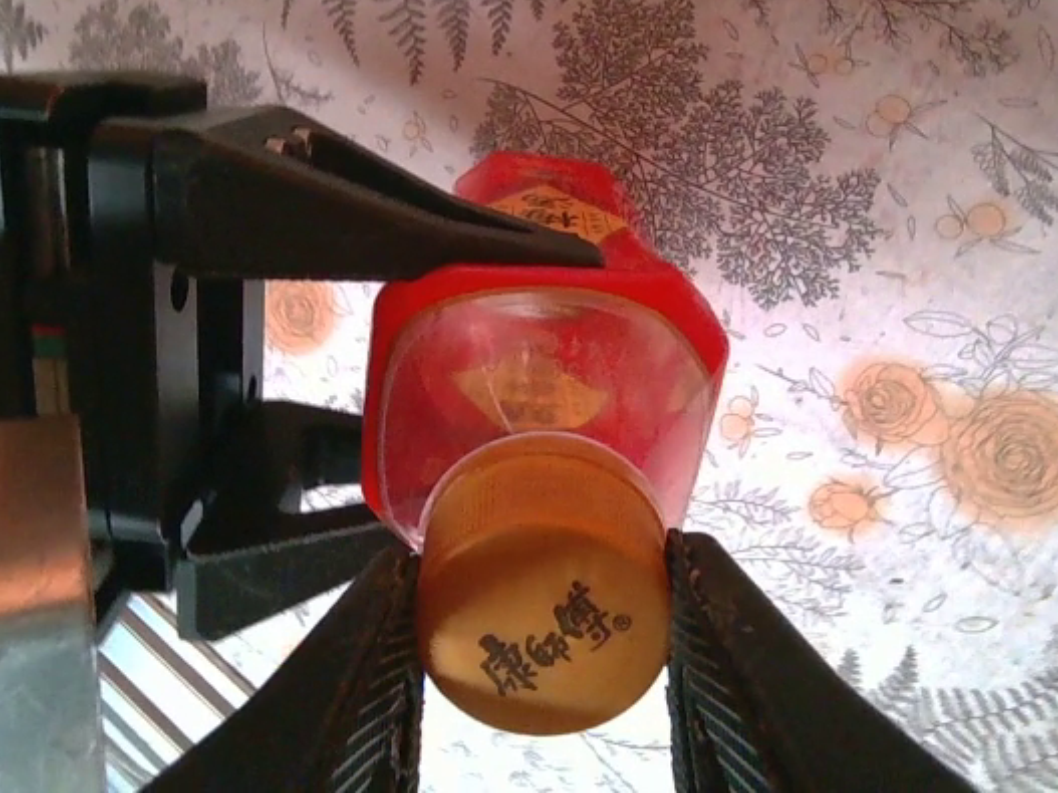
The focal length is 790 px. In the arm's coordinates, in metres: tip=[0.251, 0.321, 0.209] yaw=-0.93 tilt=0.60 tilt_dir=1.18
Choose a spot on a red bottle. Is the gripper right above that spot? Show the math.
Red bottle: at (551, 362)
Spot straight below the gripper: (541, 580)
Error right in the picture ≈ -0.010 m
Error up in the picture ≈ 0.026 m
Picture right, in the arm's axes = (cos(yaw), sin(yaw)) = (cos(-0.93), sin(-0.93)) = (0.598, -0.802)
Picture up, in the arm's axes = (-sin(yaw), cos(yaw)) = (0.802, 0.598)
Move = error right · picture right + error up · picture up = -0.010 · (0.598, -0.802) + 0.026 · (0.802, 0.598) = (0.015, 0.024) m
New position = tip + move = (0.251, 0.321) + (0.015, 0.024) = (0.266, 0.345) m
Length of the move = √(0.015² + 0.024²) = 0.028 m
Lined up (within 0.02 m)? 0.028 ≥ 0.02, so no
